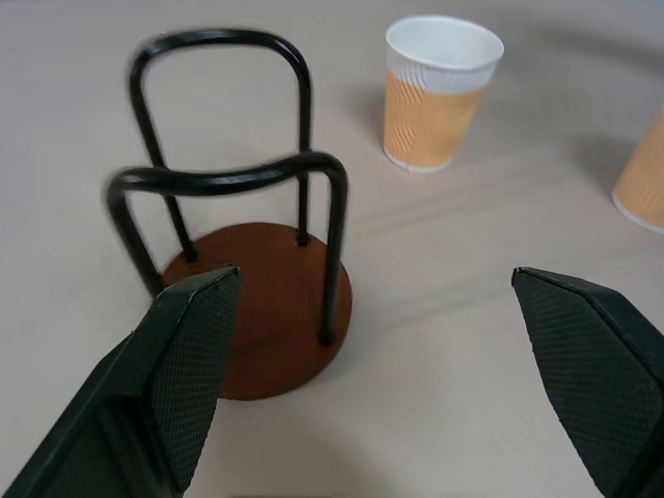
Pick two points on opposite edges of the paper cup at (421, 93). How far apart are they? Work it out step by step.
True span ≈ 6.1 cm
Endpoints: (386, 92), (481, 95)
Span in the image = sqrt((481 - 386)^2 + (95 - 92)^2) = 95 px
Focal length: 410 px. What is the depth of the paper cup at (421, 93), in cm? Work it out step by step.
Depth = focal length * true span / span in the image = 410 * 6.1 / 95 = 26.3 cm
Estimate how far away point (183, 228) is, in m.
0.213
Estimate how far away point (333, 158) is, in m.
0.118
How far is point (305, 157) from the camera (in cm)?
11.1
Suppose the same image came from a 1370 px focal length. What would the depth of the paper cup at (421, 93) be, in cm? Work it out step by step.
Depth = focal length * true span / span in the image = 1370 * 6.1 / 95 = 88.0 cm
